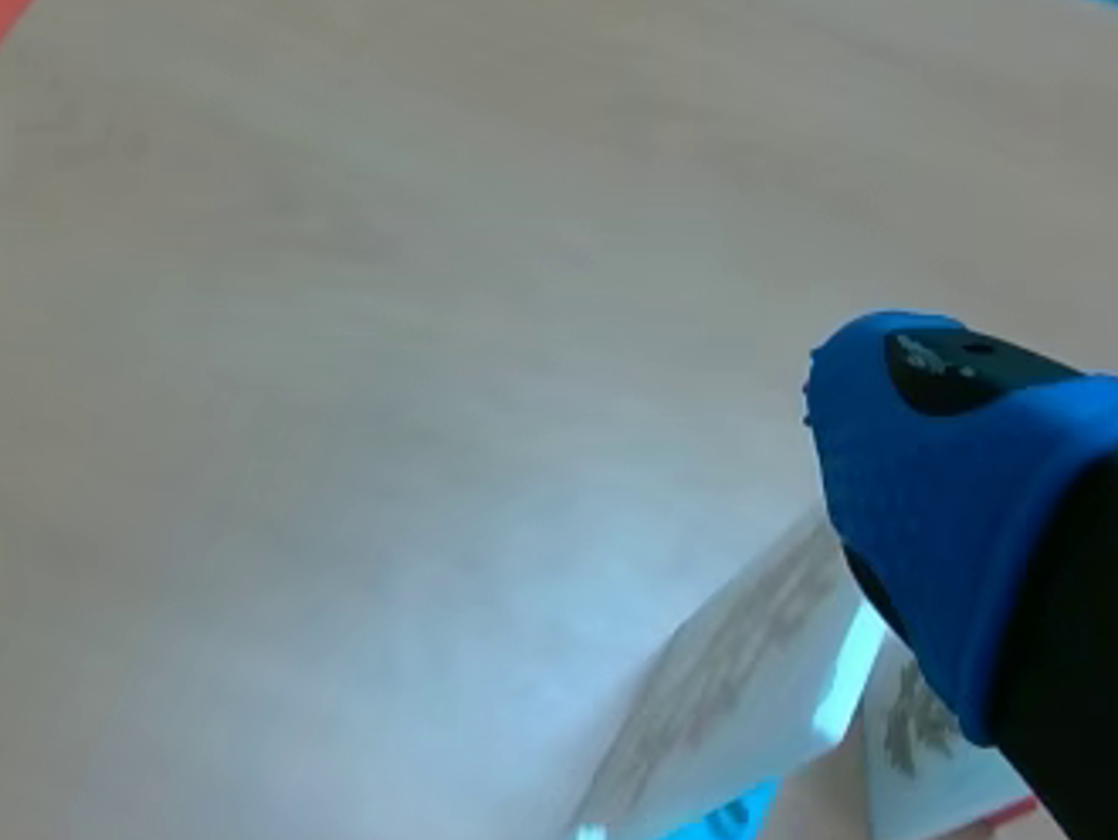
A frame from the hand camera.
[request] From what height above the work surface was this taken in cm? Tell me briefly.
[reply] The camera is at 34.0 cm.
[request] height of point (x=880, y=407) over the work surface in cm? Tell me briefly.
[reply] It's 26.0 cm up.
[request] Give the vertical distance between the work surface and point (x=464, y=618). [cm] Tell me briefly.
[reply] Its height is 0.0 cm.
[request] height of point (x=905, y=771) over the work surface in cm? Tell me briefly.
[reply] It's 2.0 cm up.
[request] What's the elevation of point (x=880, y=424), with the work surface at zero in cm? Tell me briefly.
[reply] Its height is 26.0 cm.
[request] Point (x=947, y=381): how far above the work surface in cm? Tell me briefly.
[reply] Its height is 26.8 cm.
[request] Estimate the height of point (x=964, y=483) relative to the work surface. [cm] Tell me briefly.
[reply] It's 26.6 cm up.
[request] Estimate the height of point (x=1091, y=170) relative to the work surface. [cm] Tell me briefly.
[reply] It's 0.0 cm up.
